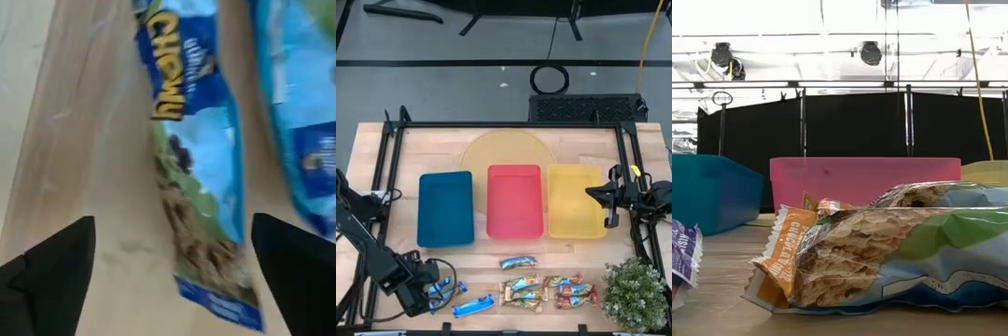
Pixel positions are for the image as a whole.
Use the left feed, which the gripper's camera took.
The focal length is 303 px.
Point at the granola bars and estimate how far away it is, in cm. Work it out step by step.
Location: (203, 177)
Endpoints: (156, 171), (241, 159)
Size in pixels = sqrt((241 - 156)^2 + (171 - 159)^2) = 86 px
Actual size ≈ 2.9 cm
Depth = focal length * actual size / size in pixels = 303 * 2.9 / 86 = 10.2 cm
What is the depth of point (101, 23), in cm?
11.1
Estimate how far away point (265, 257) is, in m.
0.096
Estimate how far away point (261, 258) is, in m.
0.099
